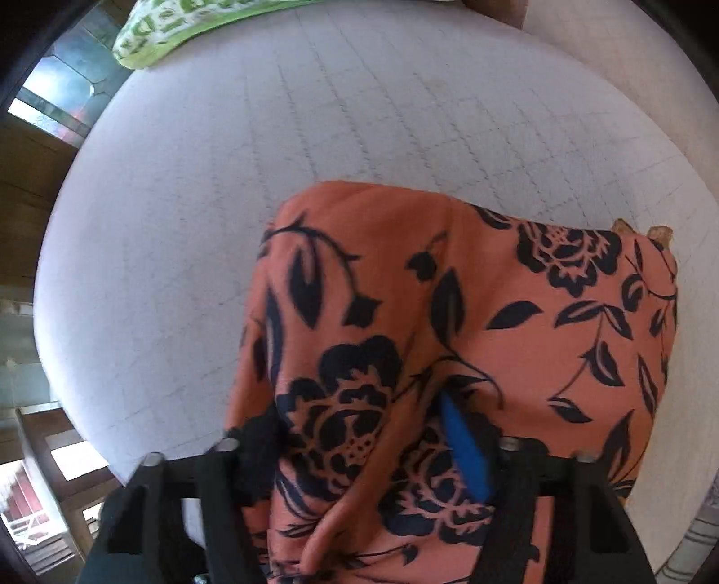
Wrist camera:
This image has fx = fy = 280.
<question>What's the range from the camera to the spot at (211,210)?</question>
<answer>20.2 cm</answer>
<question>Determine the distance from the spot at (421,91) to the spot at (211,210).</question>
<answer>21.7 cm</answer>
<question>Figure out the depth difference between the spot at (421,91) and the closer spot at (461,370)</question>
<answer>7.6 cm</answer>
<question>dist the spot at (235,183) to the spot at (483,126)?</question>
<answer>21.7 cm</answer>
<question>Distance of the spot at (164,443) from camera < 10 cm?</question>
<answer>No</answer>
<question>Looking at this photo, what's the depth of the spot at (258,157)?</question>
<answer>20.3 cm</answer>
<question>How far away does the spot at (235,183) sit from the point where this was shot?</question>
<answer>20.3 cm</answer>
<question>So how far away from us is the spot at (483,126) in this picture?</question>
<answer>17.8 cm</answer>
